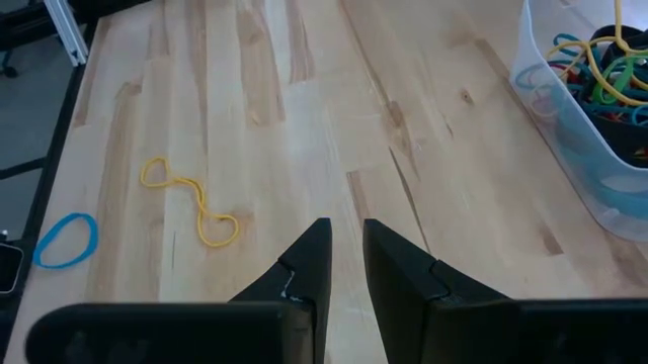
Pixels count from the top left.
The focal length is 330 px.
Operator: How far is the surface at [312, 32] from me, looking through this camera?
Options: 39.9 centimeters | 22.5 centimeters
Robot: 39.9 centimeters
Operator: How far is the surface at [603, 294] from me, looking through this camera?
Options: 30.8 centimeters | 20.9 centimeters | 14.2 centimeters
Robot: 20.9 centimeters
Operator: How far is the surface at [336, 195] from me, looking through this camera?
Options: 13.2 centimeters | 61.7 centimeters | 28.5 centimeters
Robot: 28.5 centimeters
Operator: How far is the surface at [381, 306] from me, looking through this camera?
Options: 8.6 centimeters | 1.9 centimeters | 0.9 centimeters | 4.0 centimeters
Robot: 8.6 centimeters
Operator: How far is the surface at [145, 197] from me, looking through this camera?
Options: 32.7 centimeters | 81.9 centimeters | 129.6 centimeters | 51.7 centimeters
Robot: 32.7 centimeters
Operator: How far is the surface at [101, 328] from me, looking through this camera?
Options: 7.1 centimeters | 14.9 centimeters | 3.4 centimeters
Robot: 3.4 centimeters
